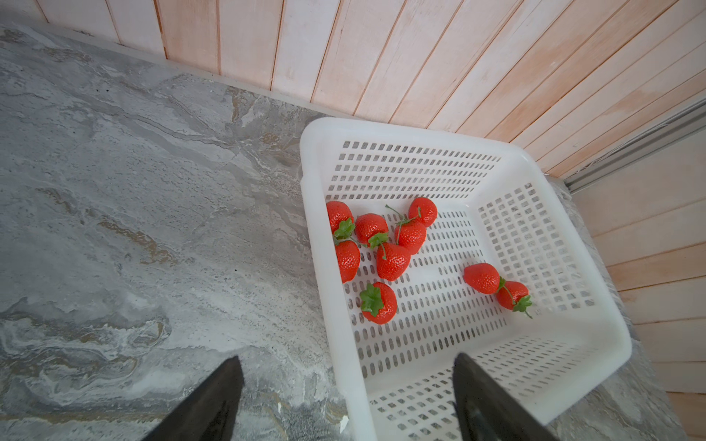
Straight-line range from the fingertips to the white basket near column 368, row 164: 211 millimetres.
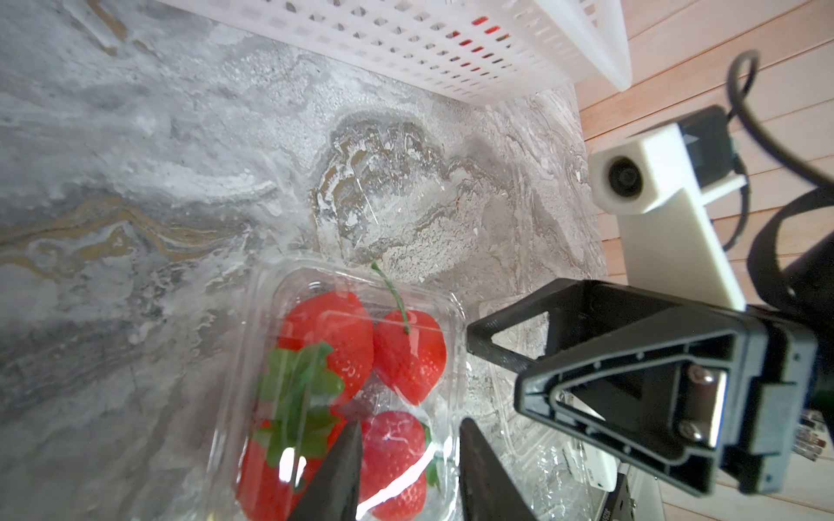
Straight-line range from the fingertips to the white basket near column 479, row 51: 168 millimetres.
